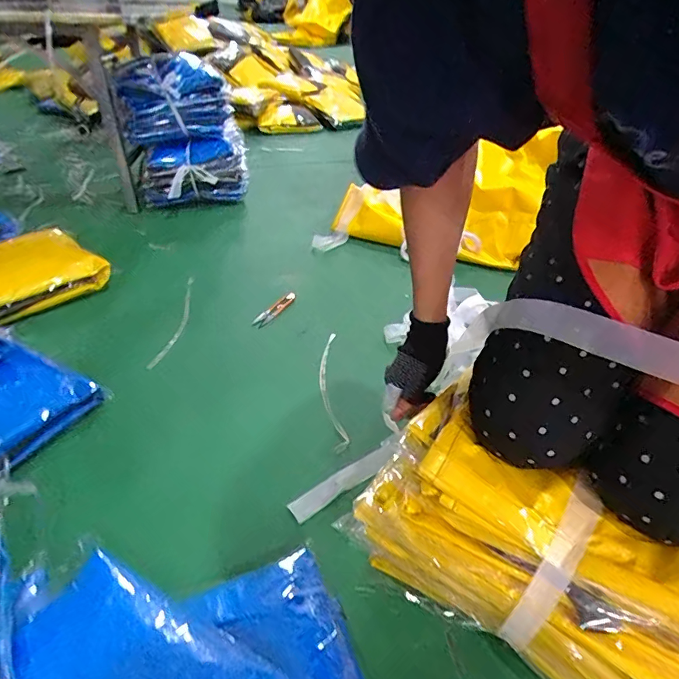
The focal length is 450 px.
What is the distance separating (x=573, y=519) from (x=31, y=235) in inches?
45.58

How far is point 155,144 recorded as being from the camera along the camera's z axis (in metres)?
1.232

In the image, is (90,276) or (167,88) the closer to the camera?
(90,276)

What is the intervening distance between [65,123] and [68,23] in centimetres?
74.4

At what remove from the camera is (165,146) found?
1.242m

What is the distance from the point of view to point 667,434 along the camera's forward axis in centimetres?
33.6

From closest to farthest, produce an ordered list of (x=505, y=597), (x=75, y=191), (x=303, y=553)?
(x=505, y=597) < (x=303, y=553) < (x=75, y=191)

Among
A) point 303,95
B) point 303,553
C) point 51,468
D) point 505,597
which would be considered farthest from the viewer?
point 303,95

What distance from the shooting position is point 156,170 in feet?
4.074

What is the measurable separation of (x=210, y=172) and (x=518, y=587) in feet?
4.080

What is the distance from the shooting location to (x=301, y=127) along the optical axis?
6.939 feet

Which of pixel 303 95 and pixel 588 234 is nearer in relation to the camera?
pixel 588 234

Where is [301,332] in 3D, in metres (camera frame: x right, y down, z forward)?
(-0.073, -0.014, 0.869)

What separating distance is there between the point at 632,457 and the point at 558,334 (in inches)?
4.24

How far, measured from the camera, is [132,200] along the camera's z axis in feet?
4.323

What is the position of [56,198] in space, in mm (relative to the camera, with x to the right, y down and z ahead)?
(-884, -441, 1413)

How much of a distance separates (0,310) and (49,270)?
0.121 m

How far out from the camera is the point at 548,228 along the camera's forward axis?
0.433 metres

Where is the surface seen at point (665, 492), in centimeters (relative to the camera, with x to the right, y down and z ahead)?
(23.6, 11.0, 32.7)

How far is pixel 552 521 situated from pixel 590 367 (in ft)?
0.430

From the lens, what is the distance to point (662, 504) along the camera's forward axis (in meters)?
0.328

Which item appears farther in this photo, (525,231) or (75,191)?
(75,191)

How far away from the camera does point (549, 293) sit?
15.39 inches
